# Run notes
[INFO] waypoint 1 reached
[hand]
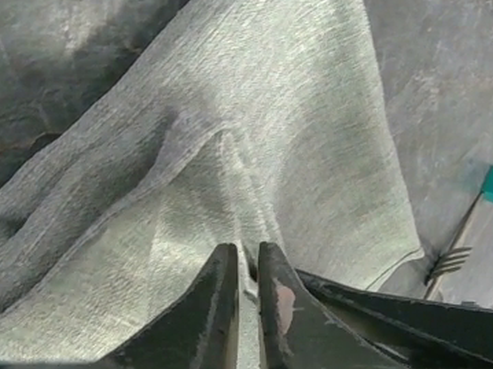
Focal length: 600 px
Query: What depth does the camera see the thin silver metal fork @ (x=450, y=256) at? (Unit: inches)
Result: 19.1
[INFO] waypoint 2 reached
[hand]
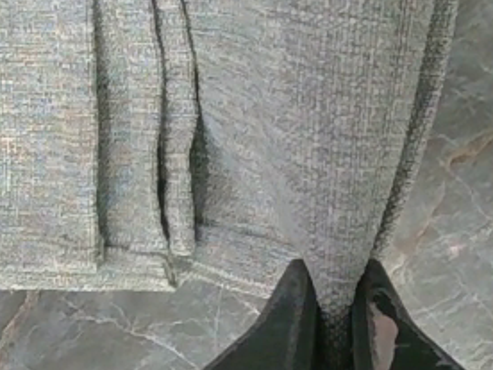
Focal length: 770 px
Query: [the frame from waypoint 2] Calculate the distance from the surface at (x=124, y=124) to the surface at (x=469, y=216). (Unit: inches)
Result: 3.4
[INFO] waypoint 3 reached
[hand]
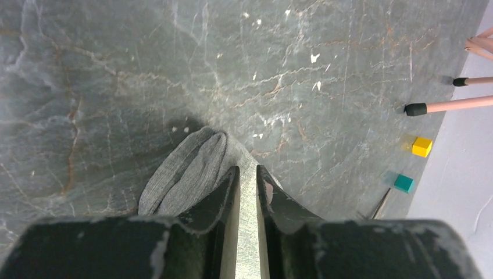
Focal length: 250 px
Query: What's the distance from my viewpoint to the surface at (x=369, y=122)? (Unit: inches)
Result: 12.1
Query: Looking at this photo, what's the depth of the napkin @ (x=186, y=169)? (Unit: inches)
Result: 5.8
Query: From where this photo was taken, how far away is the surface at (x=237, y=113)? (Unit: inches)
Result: 6.4
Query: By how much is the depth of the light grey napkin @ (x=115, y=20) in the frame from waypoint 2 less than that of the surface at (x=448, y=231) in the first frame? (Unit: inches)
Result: 11.2
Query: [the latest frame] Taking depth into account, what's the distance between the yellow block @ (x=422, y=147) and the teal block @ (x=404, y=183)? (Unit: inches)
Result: 3.1
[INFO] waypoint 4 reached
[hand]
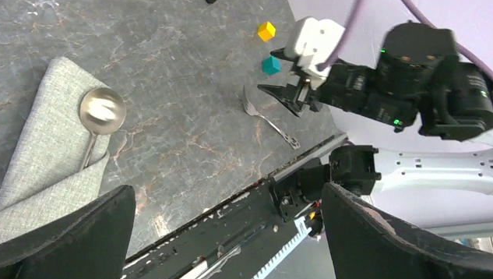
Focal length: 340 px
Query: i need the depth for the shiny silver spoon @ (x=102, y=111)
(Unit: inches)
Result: 14.1
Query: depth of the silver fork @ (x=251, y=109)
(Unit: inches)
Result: 24.0
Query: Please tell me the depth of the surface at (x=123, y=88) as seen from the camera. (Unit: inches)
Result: 16.4
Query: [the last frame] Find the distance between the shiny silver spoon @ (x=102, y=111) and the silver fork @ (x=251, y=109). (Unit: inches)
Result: 11.8
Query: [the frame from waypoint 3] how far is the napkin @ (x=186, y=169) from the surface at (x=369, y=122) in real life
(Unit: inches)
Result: 9.8
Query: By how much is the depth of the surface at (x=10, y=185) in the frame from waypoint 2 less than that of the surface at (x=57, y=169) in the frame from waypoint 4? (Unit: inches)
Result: 4.6
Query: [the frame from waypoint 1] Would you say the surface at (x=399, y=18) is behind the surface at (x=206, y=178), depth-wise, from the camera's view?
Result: yep
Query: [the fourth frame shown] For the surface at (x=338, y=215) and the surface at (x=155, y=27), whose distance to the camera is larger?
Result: surface at (x=155, y=27)
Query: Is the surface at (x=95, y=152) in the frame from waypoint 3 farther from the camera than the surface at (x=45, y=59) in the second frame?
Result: nope
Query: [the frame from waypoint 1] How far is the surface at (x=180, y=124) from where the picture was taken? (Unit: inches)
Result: 6.6
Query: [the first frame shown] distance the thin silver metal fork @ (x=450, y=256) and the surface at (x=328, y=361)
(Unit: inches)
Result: 17.2
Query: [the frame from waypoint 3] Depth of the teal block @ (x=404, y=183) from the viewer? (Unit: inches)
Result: 18.7
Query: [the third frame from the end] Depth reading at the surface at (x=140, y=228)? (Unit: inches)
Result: 8.0
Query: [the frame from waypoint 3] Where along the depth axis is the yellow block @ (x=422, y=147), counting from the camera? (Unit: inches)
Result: 18.8
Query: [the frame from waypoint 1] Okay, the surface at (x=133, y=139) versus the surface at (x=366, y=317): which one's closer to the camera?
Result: surface at (x=133, y=139)
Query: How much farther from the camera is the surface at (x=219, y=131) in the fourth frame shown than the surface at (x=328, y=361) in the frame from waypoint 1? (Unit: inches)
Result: 17.9
